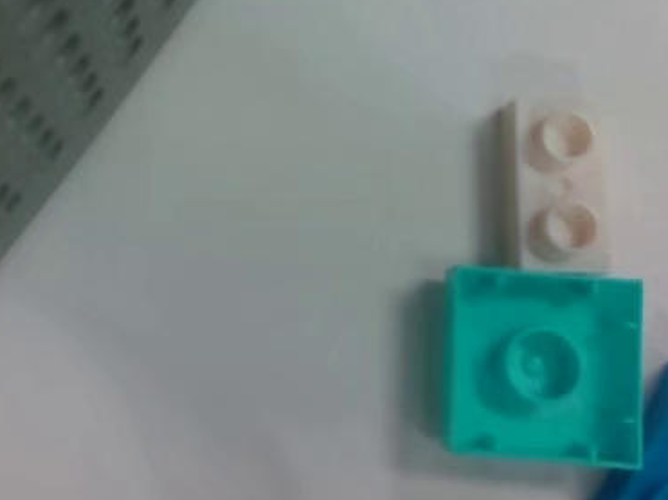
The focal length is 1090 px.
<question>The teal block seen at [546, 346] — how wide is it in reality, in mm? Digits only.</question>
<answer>33</answer>
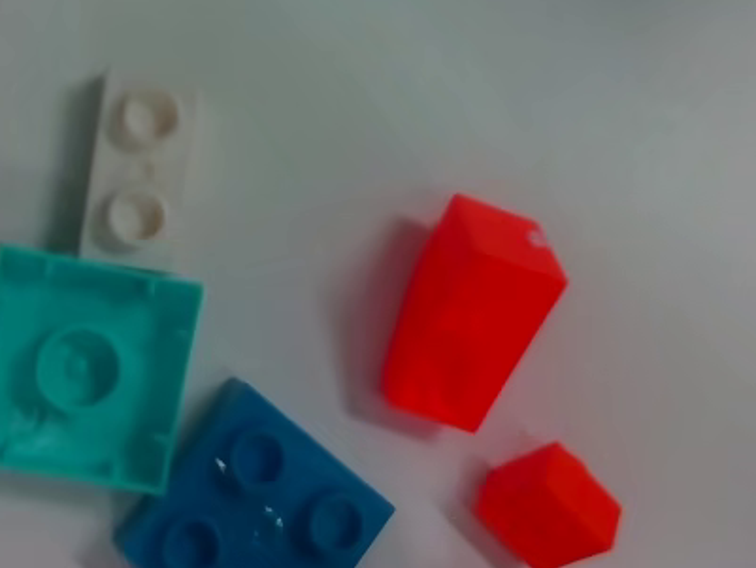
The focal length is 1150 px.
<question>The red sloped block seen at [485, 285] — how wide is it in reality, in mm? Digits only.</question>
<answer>22</answer>
